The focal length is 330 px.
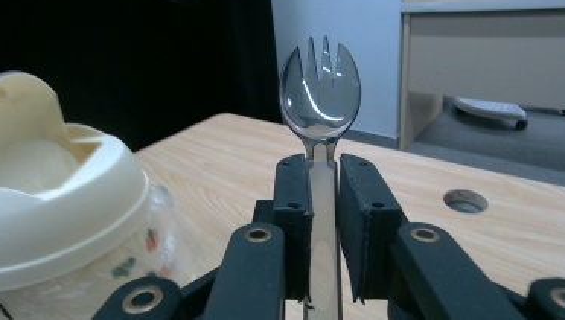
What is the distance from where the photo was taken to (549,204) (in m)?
0.365

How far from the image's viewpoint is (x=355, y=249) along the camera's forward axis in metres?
0.081

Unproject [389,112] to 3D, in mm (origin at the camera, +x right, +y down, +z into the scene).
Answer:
(529, -238, 1622)

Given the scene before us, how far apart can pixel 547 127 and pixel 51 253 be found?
6.971ft

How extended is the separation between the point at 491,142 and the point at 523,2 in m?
0.720

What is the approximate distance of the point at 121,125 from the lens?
1.467 metres

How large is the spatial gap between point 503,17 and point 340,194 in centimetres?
142.9

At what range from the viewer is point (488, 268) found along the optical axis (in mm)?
304

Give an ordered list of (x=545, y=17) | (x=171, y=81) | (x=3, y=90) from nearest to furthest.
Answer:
(x=3, y=90)
(x=545, y=17)
(x=171, y=81)

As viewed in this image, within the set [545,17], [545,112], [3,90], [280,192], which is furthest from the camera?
[545,112]

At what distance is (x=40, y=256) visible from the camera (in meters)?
0.198

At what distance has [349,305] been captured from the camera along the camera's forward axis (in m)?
0.293

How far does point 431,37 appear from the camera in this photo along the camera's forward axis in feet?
4.470

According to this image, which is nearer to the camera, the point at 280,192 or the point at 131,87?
the point at 280,192

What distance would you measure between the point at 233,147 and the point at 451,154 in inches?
51.85

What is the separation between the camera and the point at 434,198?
0.404 meters

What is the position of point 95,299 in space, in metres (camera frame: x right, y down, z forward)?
(-0.123, 0.092, 0.220)

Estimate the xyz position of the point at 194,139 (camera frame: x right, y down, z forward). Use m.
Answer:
(-0.175, -0.041, 0.666)

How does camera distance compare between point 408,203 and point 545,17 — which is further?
point 545,17

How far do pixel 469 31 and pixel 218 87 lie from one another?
1187mm

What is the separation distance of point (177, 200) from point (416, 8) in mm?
1293

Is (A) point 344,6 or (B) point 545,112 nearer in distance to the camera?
(A) point 344,6

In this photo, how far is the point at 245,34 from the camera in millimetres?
1525
